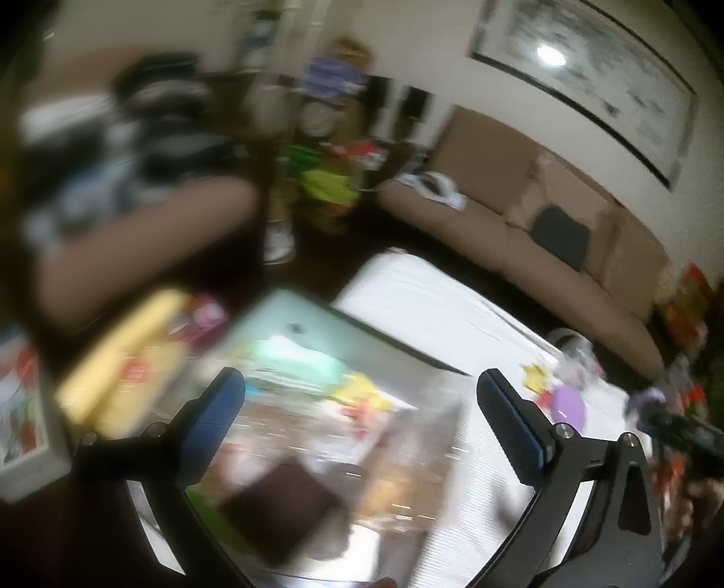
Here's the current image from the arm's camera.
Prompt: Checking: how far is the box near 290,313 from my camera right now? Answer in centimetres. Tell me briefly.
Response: It's 39.6 cm away.

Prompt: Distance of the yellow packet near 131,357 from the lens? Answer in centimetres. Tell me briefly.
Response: The depth is 16.2 cm.

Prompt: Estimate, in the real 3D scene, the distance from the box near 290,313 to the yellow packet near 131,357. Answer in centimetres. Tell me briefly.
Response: Roughly 24.8 cm in a straight line.

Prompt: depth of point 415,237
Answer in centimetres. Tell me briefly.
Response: It's roughly 120.1 cm from the lens.

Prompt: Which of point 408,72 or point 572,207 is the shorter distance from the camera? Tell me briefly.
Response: Going with point 572,207.

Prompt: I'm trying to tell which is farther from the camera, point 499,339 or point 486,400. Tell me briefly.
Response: My answer is point 499,339.

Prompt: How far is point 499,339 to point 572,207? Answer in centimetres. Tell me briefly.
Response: roughly 115.5 cm

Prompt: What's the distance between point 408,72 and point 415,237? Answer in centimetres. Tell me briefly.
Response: About 123.7 cm.

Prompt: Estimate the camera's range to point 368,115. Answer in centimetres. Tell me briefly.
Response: Roughly 158.9 cm.

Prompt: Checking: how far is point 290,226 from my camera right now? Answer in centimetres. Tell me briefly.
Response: It's 145.6 cm away.

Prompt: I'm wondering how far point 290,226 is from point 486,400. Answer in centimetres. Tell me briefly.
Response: approx 148.0 cm

